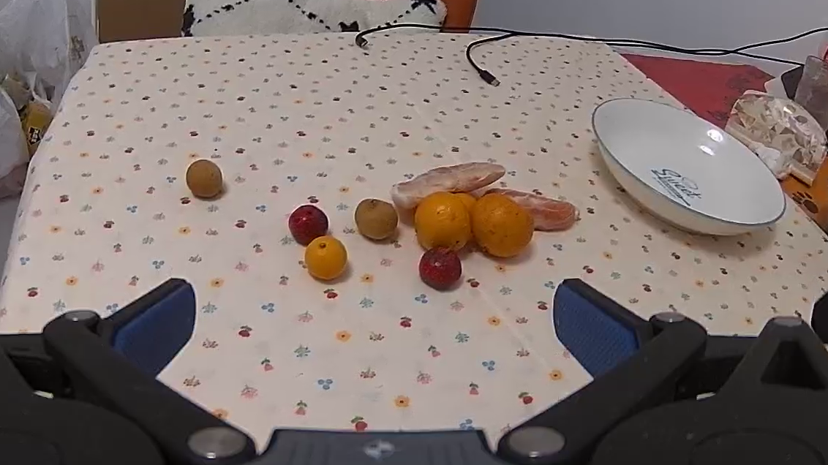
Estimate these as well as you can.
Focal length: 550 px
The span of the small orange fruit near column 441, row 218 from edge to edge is 35 mm.
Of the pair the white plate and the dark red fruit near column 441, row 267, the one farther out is the white plate.
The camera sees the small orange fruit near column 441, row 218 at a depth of 331 mm.
